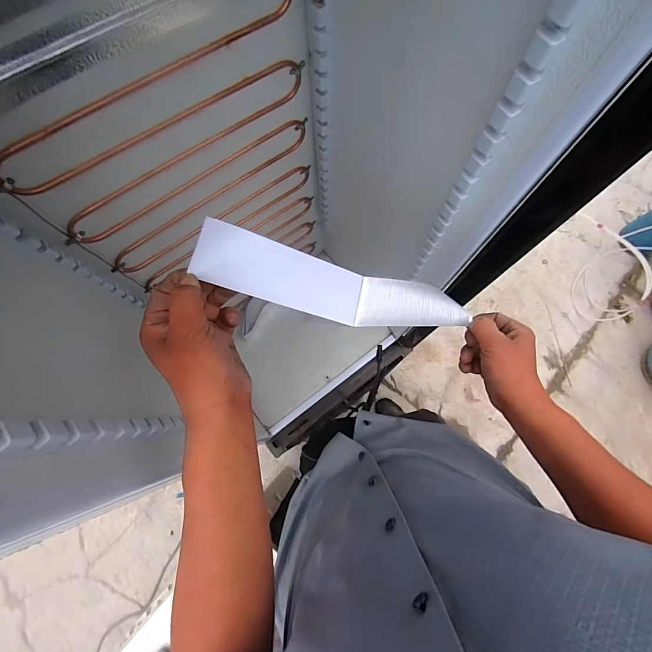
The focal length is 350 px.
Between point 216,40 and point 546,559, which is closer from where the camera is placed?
point 546,559

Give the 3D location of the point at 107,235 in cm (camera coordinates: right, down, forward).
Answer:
(-37.2, -15.5, 59.0)

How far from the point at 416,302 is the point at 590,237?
1.72 metres

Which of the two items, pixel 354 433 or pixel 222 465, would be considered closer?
pixel 222 465

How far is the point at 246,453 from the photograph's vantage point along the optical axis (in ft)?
1.01

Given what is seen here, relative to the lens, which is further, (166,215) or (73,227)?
(166,215)

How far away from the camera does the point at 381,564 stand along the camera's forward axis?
0.26 metres

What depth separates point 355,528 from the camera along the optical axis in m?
0.32

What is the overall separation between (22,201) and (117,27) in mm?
254

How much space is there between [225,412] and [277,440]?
0.88 m

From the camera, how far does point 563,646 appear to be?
0.17 meters

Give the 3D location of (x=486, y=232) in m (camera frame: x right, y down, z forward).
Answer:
(0.228, -0.133, 0.491)

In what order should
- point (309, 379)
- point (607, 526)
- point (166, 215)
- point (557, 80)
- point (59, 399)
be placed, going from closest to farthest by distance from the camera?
point (557, 80) < point (607, 526) < point (59, 399) < point (166, 215) < point (309, 379)

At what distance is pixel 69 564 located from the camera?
1.36 metres

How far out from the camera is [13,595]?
1328mm

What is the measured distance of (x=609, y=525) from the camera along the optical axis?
35.2cm

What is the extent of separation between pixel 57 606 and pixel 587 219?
278.2cm

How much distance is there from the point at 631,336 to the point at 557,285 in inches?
15.25

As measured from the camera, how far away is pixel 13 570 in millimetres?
1334

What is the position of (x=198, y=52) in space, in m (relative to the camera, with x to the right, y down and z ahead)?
(-0.169, -0.360, 0.456)

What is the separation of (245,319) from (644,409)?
65.59 inches

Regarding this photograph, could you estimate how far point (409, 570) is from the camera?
9.35 inches

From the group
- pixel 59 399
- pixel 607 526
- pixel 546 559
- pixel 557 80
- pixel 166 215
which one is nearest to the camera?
pixel 546 559
